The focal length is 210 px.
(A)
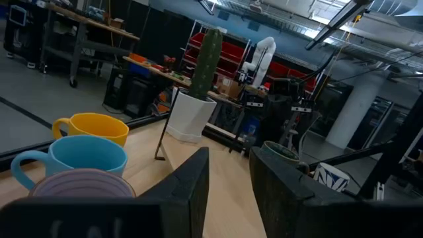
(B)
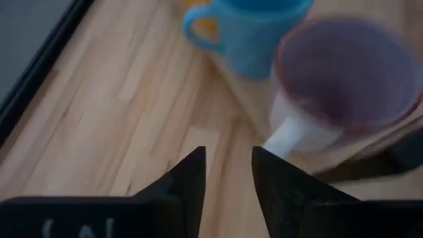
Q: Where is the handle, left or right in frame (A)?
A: left
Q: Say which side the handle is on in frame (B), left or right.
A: right
